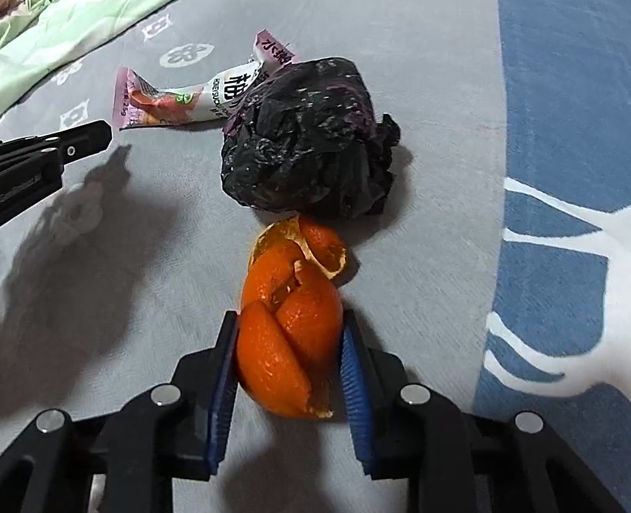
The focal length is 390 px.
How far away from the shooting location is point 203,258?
162mm

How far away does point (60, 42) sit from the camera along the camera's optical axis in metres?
0.354

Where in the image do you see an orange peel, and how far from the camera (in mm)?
(291, 324), 101 mm

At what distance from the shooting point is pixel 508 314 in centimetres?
11.6

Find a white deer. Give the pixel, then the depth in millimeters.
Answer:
(621, 256), 108 millimeters

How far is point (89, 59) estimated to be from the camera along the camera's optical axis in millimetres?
317

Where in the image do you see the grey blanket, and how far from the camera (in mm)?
(137, 294), 163 mm

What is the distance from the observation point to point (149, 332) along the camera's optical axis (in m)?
0.152

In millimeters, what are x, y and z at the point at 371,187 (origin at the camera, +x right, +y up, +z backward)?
(20, 24, -132)

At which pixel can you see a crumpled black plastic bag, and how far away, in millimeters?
(307, 143), 117 millimeters

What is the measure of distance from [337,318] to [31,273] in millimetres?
195

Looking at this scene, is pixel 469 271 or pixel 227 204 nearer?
pixel 469 271

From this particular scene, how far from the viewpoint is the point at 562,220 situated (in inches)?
4.86

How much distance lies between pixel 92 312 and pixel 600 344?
0.694 ft

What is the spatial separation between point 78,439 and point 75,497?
1.4 centimetres

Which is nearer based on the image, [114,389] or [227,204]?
[114,389]

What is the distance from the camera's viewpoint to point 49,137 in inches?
6.89

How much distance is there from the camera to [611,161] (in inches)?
4.90

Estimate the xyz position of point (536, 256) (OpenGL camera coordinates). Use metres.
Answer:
(0.079, -0.001, -0.122)

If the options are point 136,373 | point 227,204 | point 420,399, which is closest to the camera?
point 420,399

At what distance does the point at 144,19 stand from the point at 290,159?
360mm
